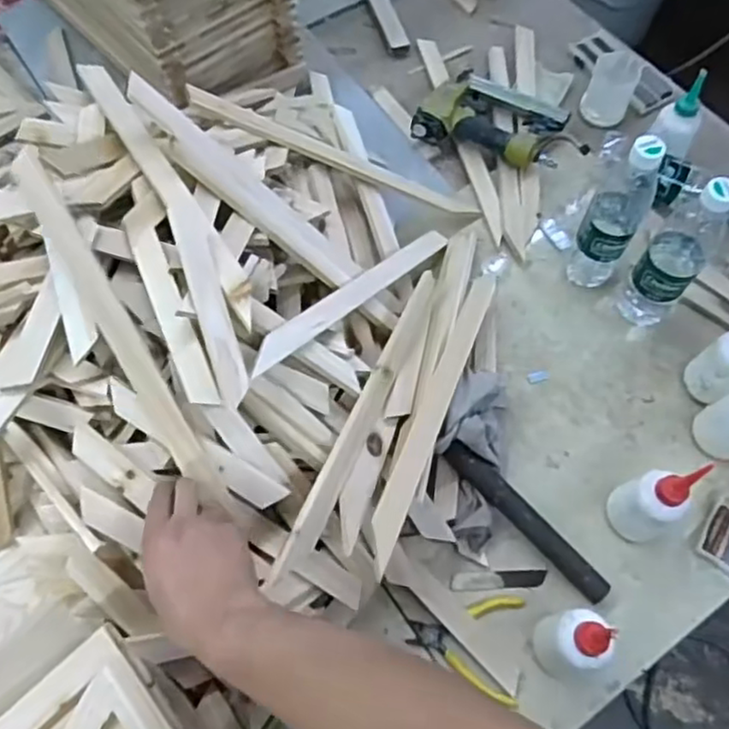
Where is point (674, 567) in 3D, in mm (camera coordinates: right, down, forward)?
(330, 216, 720)

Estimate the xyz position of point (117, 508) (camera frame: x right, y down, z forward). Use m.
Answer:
(-0.224, 0.131, 0.613)

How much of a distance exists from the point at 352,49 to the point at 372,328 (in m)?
0.538

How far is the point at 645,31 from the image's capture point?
6.447 feet

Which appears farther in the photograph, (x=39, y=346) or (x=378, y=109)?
(x=378, y=109)

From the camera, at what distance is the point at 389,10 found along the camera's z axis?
1.069m

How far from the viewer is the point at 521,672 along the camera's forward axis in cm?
68.0

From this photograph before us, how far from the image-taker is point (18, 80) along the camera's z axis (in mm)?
962

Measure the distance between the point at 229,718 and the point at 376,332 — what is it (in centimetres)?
42.9

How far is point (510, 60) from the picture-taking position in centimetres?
105.7

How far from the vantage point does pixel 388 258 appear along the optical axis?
2.695 ft

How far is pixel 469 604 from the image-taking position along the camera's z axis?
2.310ft

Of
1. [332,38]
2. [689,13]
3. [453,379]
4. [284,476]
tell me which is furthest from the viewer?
[689,13]

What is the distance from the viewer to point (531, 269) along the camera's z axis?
0.892 meters

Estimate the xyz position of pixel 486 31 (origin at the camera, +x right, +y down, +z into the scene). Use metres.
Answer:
(0.195, -0.533, 1.082)

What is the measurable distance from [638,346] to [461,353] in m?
0.250

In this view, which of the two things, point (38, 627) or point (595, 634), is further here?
point (38, 627)

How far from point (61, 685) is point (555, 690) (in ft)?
1.504

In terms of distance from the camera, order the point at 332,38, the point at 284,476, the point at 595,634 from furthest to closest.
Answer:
the point at 332,38 > the point at 284,476 > the point at 595,634

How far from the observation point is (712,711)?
4.061 feet

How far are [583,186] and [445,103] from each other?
22.2 cm

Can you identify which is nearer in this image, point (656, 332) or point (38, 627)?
point (38, 627)

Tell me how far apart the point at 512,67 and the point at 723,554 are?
75.5cm
